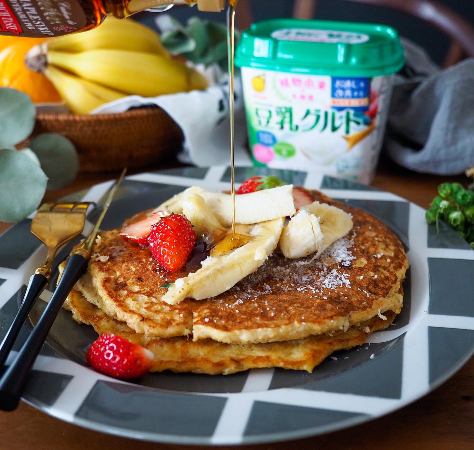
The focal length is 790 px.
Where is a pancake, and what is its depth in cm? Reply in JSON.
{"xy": [228, 353], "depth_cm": 42.0}
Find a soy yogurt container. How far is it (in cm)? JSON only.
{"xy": [317, 93], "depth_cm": 56.2}
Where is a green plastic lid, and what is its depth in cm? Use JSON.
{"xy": [322, 47], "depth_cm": 55.3}
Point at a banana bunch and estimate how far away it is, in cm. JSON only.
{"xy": [112, 65], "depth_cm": 60.2}
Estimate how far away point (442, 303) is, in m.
0.44
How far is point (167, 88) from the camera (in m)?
0.62
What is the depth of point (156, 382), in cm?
41.4
